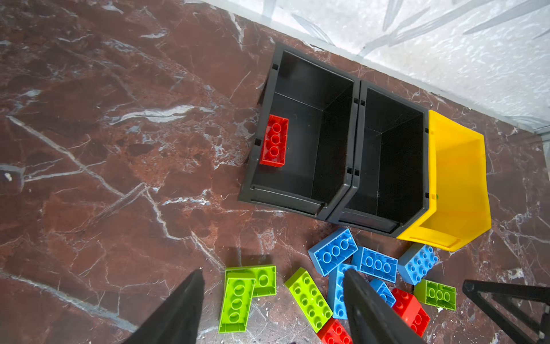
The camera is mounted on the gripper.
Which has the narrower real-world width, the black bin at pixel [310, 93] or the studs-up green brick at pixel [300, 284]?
the studs-up green brick
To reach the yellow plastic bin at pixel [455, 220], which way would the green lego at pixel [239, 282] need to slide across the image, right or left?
right
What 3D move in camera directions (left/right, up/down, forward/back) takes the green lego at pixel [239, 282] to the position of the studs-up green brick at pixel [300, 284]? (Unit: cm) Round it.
7 cm right, 2 cm down, 3 cm forward
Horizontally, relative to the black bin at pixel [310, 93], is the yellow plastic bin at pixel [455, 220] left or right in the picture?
right
